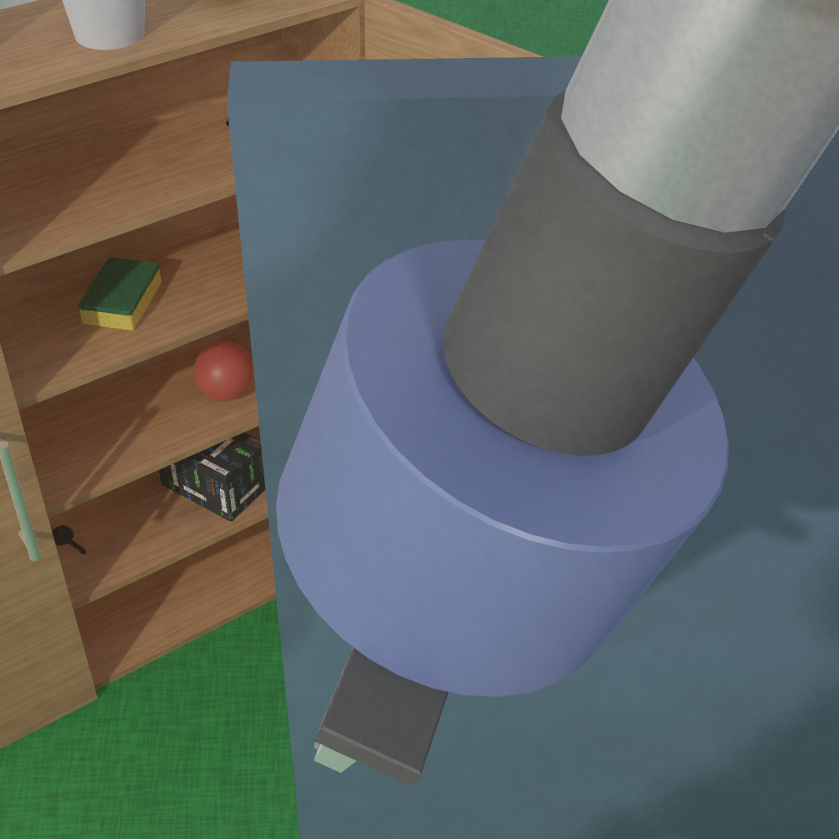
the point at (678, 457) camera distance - 24.5 centimeters
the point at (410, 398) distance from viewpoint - 23.2 centimeters
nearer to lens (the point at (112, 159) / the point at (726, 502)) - the point at (726, 502)
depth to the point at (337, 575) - 24.8 centimeters
